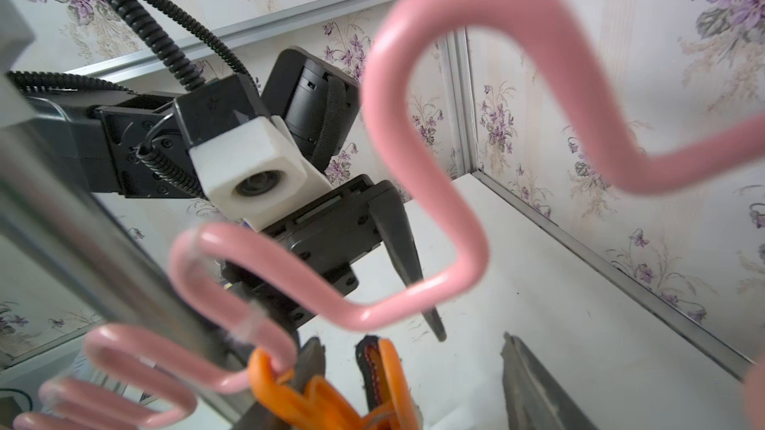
**Question:** Please say if the orange clip at (320, 412) is on the left or right of the tool.
**Answer:** Left

**Question:** The orange clip at (320, 412) — depth (centimetres)?
**Answer:** 7.2 cm

